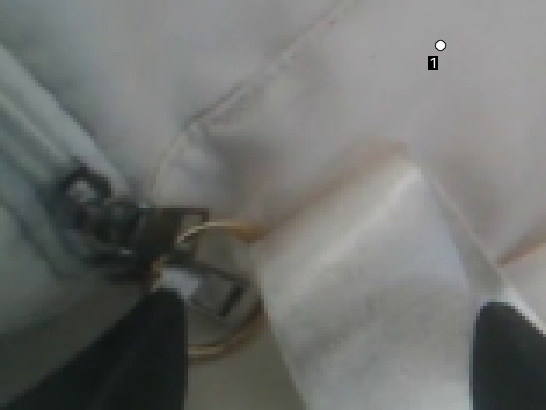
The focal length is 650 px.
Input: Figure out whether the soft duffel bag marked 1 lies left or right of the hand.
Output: Right.
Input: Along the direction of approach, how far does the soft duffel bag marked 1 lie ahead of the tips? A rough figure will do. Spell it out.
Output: Thirty-four millimetres.
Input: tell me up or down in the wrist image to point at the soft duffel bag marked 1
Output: Up.
